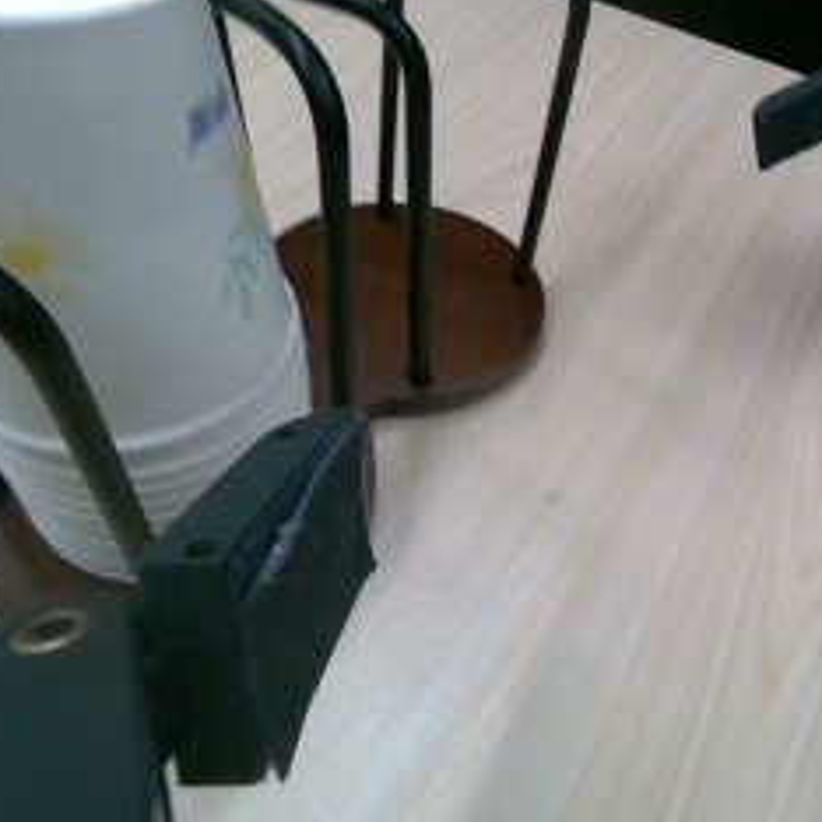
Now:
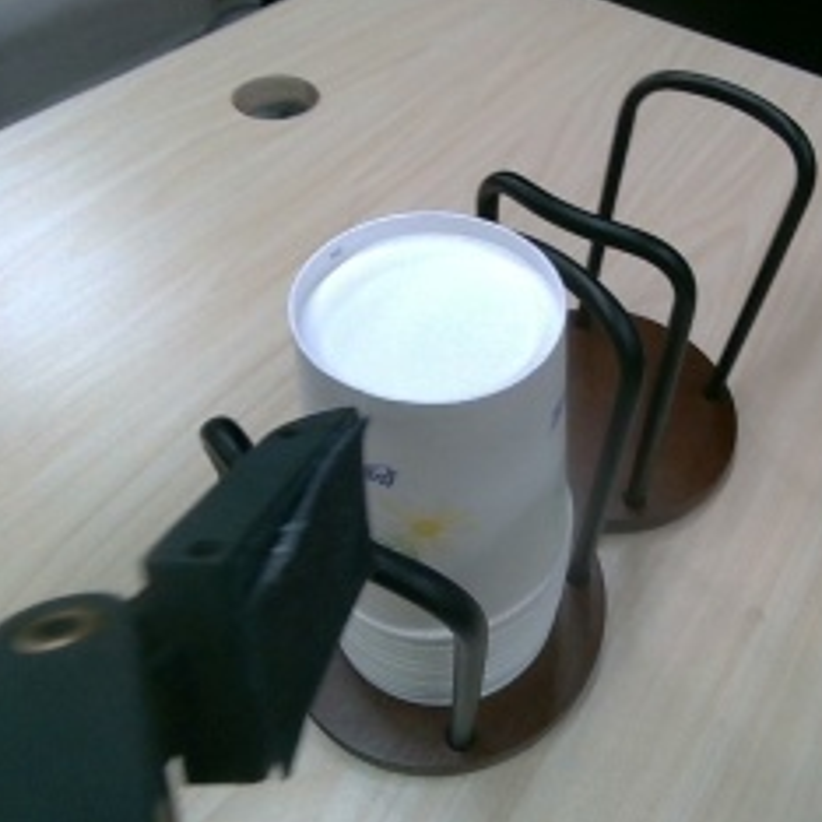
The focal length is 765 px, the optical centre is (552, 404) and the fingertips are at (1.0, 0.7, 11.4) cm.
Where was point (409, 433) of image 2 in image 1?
out of view
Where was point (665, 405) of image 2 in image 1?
[426, 240]
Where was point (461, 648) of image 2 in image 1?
[41, 386]
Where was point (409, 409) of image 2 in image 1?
out of view
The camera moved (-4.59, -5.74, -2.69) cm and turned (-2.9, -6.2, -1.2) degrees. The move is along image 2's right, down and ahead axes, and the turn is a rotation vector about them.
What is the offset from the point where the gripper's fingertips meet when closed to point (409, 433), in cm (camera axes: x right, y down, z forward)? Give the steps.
Same point in image 1: out of view, so can't triangulate
Depth by eye ~ 13.7 cm
Right of the camera = (x - centre x) * depth / focal length = (409 - 552) * 13.7 / 765 = -2.6 cm
Down from the camera = (y - centre y) * depth / focal length = (433 - 404) * 13.7 / 765 = 0.5 cm
From the fingertips = (right, down, depth) - fingertips = (-2.6, 0.5, 13.7) - (1.0, 0.7, 11.4) = (-3.6, -0.2, 2.3) cm
If I closed now, would that point be between the fingertips? no
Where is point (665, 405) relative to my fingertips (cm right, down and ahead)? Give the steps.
Same point in image 1: (426, 240)
Lens distortion: small
Without the rotation = (426, 240) rotated by (2.9, 6.2, 1.2) degrees = (513, 199)
Shift in y = 199 - 405 = -206 px
Pixels from centre = 199 - 404 = -205 px
Depth = (focal length * move down - pixels from centre * move ahead) / shift = (765 * (-5.74) - (-205) * (-2.69)) / (-206) = (-4391.1 - 551.45) / (-206) = -4942.55 / (-206) = 24.0 cm
Right of the camera = (x - centre x) * depth / focal length = (665 - 552) * 24.0 / 765 = 3.5 cm
Down from the camera = (y - centre y) * depth / focal length = (405 - 404) * 24.0 / 765 = 0.0 cm
From the fingertips = (right, down, depth) - fingertips = (3.5, 0.0, 24.0) - (1.0, 0.7, 11.4) = (2.5, -0.7, 12.6) cm
If I closed now, would that point be between the fingertips? no
